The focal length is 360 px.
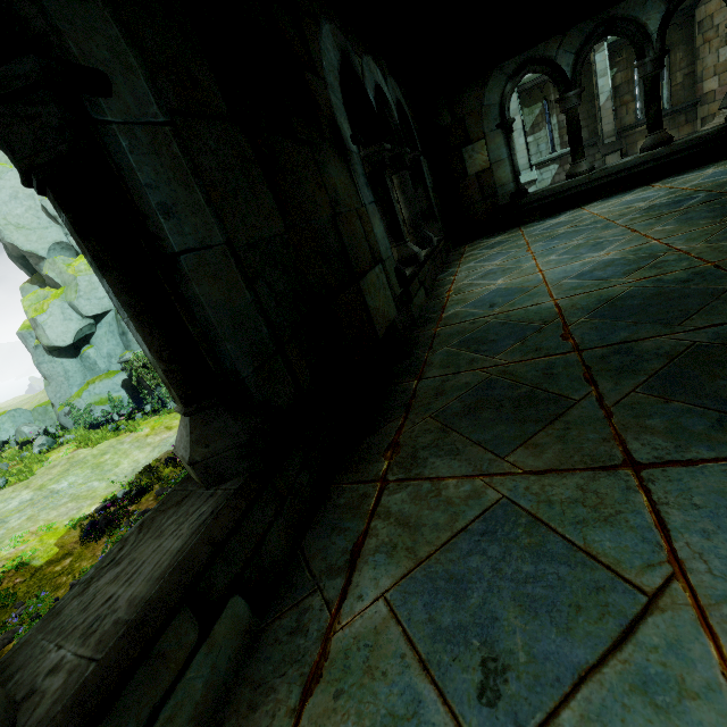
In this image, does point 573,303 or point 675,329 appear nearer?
point 675,329

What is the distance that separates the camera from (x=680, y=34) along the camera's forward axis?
49.5ft

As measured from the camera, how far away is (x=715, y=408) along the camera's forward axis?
4.05ft

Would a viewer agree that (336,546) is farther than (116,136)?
Yes

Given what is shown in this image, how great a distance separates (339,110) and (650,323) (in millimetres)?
2411

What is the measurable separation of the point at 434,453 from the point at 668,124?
22.9 m

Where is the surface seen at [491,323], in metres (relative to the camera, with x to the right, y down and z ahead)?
(0.93, -0.29, 2.64)

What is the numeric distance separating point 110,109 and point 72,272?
3000 cm

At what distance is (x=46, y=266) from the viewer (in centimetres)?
2436

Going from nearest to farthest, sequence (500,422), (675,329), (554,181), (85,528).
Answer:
(500,422) < (675,329) < (85,528) < (554,181)

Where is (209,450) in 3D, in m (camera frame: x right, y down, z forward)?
(-0.49, 0.28, 1.16)

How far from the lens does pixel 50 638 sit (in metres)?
0.84

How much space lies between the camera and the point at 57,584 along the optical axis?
34.8 feet

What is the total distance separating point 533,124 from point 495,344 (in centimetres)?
2077

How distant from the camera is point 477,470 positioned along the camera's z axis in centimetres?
137

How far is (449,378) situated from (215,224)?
144cm

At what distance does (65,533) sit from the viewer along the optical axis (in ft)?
42.5

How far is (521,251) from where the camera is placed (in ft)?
14.2

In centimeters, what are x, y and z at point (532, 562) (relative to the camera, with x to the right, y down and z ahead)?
(46, 54, 99)

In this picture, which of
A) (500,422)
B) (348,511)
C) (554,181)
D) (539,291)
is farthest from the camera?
(554,181)

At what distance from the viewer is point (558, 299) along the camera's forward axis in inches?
102

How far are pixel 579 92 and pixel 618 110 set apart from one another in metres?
16.3

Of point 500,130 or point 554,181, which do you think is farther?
point 554,181
